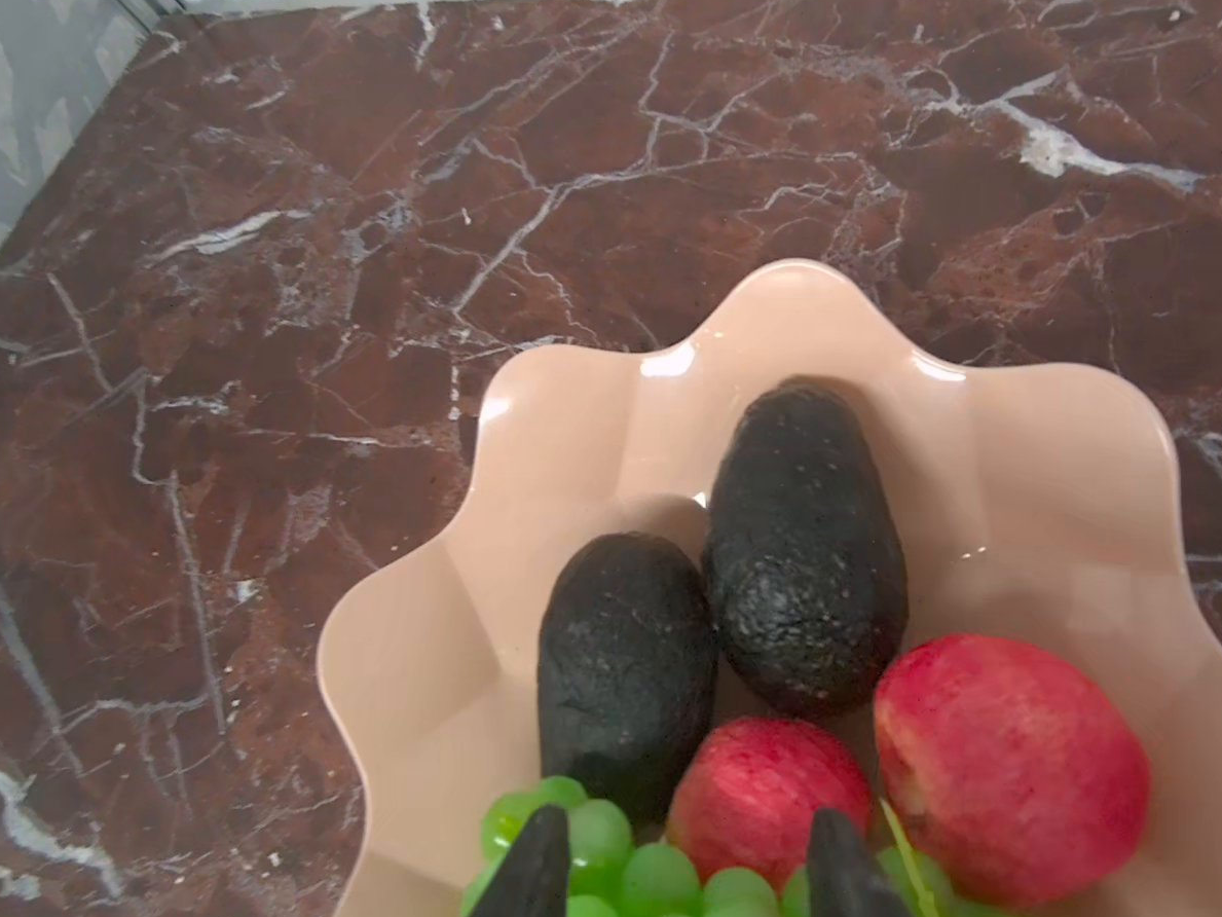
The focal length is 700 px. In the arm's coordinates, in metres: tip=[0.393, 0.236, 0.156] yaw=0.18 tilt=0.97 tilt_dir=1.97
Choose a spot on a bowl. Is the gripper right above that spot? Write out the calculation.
Bowl: at (1028, 461)
Spot straight below the gripper: (779, 828)
Error right in the picture: about 0.075 m
Error up in the picture: about 0.085 m
Picture right, in the arm's axes = (cos(yaw), sin(yaw)) = (cos(0.18), sin(0.18)) = (0.984, 0.179)
Picture up, in the arm's axes = (-sin(yaw), cos(yaw)) = (-0.179, 0.984)
Move = error right * picture right + error up * picture up = 0.075 * (0.984, 0.179) + 0.085 * (-0.179, 0.984) = (0.059, 0.097) m
Goal = tip + move = (0.393, 0.236) + (0.059, 0.097) = (0.452, 0.333) m
Distance to move = sqrt(0.059^2 + 0.097^2) = 0.114 m
Lined up (within 0.02 m)? 0.114 >= 0.02, so no
